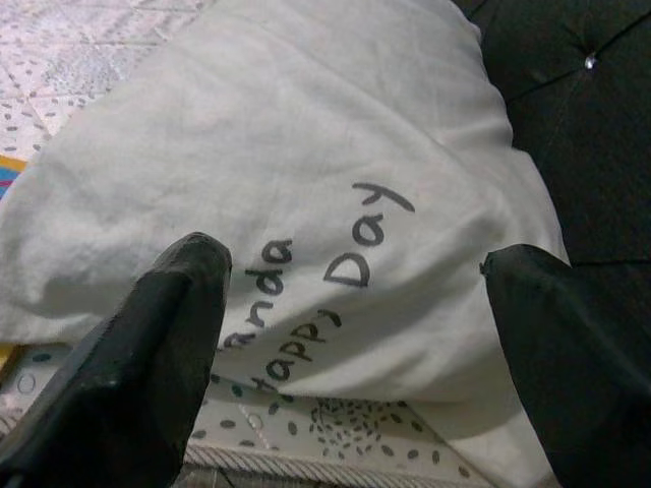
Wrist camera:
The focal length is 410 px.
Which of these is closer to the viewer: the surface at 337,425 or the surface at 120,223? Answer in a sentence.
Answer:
It's the surface at 120,223.
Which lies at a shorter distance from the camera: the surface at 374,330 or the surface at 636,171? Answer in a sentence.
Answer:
The nearer one is the surface at 374,330.
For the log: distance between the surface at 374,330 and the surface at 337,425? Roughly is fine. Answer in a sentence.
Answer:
I'd say 0.09 m.
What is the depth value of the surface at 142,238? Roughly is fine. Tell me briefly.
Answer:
Looks like 0.21 m.
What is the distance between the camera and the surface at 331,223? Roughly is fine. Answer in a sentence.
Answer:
I'd estimate 0.21 m.
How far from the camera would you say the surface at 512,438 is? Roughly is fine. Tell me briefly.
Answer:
Somewhere near 0.25 m.
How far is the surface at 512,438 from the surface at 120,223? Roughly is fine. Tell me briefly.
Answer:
Roughly 0.26 m in a straight line.
